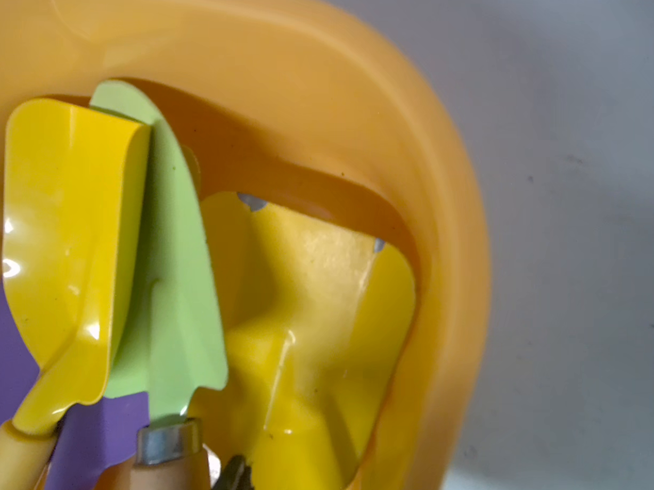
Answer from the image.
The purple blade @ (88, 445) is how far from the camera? ~4.4 in
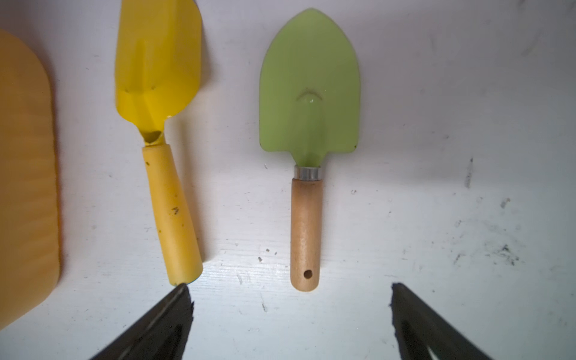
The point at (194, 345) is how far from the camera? ~7.4 in
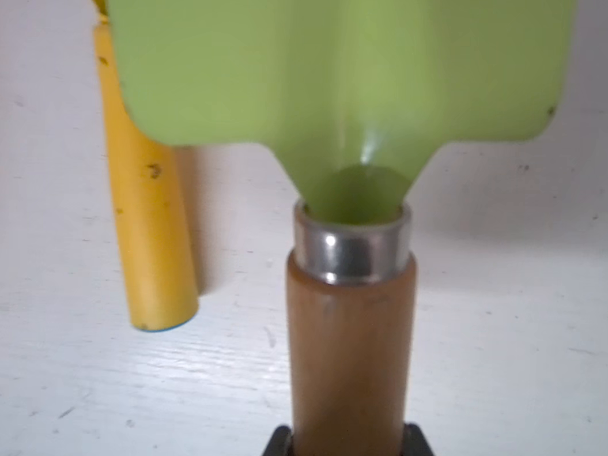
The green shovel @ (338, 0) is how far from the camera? ~2.0 in
